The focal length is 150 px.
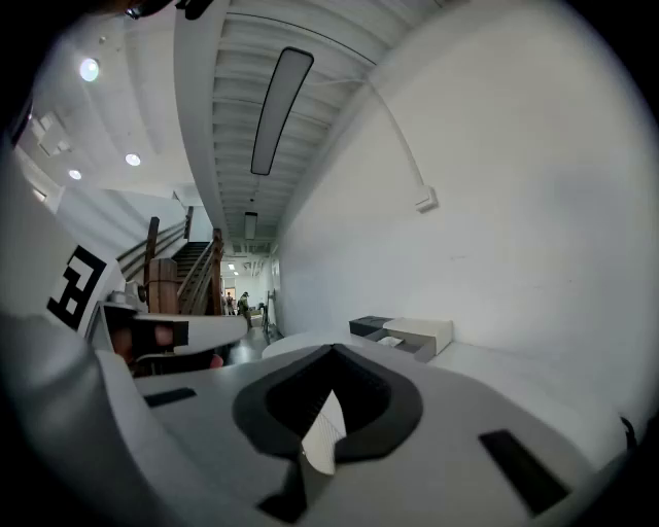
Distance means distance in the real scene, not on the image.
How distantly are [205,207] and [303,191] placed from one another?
5.416 feet

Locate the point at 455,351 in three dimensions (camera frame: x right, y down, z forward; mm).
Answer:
(422, 290, 407)

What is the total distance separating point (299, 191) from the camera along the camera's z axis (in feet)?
6.870

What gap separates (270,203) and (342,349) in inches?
119.29

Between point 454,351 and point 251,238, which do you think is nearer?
point 454,351

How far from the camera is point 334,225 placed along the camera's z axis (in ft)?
4.132

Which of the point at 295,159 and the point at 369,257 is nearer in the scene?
the point at 369,257

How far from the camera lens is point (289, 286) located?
251.7cm

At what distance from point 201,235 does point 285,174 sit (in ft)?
12.746

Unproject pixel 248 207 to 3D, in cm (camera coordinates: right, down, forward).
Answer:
(-157.7, -112.2, 265.8)

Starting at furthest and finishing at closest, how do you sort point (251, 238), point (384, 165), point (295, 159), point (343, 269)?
point (251, 238)
point (295, 159)
point (343, 269)
point (384, 165)

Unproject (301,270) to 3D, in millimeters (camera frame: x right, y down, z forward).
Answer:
(-394, 51, 1996)

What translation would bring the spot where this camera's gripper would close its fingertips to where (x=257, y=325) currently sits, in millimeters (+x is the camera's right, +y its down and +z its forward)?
(-2075, 1632, 3907)

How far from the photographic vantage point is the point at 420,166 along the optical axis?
578 mm

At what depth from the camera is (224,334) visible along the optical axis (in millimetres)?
110

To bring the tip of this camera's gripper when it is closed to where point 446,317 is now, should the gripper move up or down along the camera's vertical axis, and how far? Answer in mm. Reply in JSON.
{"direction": "down", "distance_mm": 148}

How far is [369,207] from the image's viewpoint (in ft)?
2.928

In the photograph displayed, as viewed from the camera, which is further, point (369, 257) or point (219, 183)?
point (219, 183)

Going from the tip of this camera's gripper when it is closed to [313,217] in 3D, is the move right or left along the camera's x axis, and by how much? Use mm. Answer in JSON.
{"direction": "left", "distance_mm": 188}

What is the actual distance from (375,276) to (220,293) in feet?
9.998

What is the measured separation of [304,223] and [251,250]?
3.073 metres

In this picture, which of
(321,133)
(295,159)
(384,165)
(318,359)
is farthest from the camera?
(295,159)

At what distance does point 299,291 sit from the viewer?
2.081 m

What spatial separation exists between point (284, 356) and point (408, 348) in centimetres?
57.6

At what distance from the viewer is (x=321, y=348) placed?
0.098 m

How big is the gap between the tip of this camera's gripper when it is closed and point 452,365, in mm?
493

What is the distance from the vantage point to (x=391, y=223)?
75.0 cm
